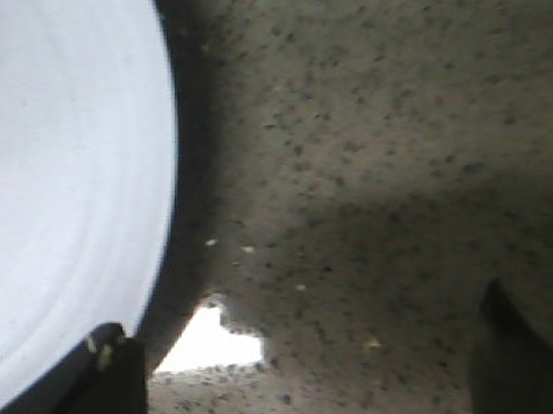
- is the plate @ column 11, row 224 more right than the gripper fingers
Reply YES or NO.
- NO
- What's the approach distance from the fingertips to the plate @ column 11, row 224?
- 0.09 meters.
